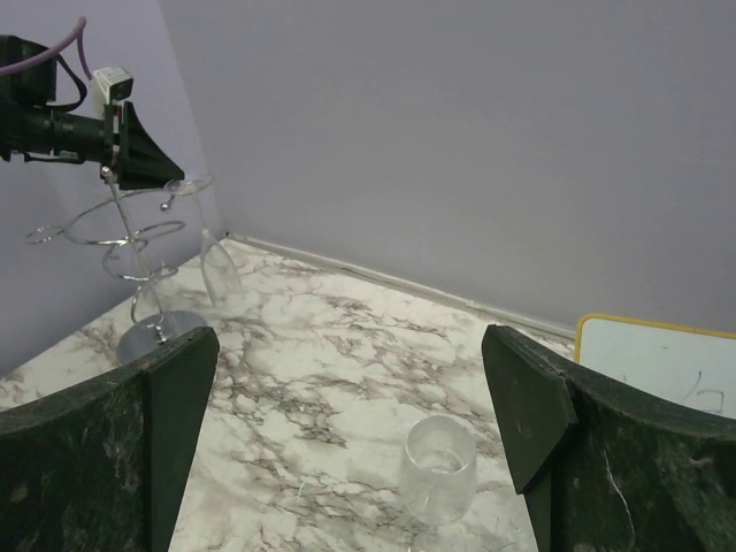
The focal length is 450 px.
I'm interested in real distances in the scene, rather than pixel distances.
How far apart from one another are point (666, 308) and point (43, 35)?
1016 millimetres

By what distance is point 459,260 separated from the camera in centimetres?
79.0

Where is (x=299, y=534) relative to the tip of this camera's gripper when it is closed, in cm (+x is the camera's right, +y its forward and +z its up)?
(-7.0, 34.1, -26.1)

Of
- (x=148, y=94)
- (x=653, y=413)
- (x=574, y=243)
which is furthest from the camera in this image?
(x=148, y=94)

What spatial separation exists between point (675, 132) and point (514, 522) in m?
0.487

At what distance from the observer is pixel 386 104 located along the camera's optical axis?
704 mm

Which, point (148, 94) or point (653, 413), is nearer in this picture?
point (653, 413)

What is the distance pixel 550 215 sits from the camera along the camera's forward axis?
66.5cm

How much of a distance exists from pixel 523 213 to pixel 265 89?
0.501m

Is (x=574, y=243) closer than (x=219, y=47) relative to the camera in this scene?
Yes

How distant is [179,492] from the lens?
119 mm

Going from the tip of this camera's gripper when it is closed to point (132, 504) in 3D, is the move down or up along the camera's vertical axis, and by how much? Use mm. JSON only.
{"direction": "down", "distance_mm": 29}

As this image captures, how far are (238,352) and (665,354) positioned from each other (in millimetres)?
590

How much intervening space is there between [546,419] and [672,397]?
1.652 ft

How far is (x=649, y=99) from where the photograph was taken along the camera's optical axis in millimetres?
528

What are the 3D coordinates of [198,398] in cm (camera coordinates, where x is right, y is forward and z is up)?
(-5.0, 13.1, -3.5)

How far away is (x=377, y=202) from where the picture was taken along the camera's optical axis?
815 mm

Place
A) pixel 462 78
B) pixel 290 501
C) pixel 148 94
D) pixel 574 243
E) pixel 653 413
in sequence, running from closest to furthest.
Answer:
pixel 653 413 < pixel 290 501 < pixel 462 78 < pixel 574 243 < pixel 148 94

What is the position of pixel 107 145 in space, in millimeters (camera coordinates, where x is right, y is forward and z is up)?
(-330, 562, 166)

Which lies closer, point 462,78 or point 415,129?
point 462,78

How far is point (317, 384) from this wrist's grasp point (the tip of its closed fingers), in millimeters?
538

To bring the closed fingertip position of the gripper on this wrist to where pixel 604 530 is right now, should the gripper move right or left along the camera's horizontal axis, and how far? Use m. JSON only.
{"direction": "right", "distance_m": 0.048}

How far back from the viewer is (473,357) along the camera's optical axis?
0.696 m

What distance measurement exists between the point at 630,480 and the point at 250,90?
2.909 feet

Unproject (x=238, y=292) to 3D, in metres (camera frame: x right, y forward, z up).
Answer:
(-0.246, 0.848, -0.027)

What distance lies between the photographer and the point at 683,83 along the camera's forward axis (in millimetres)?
504

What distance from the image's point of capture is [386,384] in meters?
0.658
